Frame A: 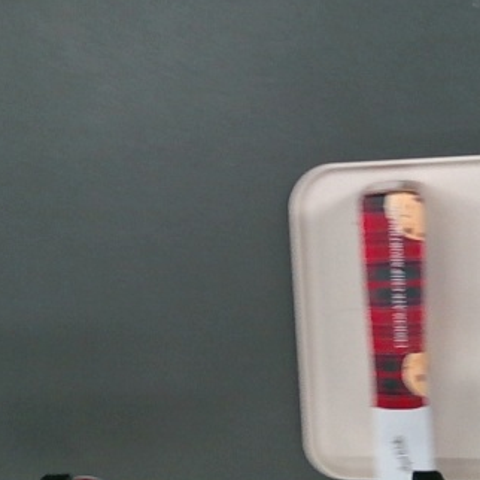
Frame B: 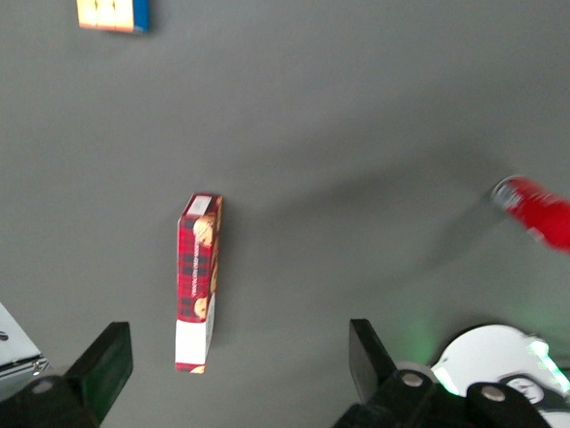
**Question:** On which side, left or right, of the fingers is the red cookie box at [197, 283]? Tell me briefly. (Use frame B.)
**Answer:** Left for the red cookie box at [197, 283].

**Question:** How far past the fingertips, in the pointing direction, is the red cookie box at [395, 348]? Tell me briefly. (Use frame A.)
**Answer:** 225 millimetres.

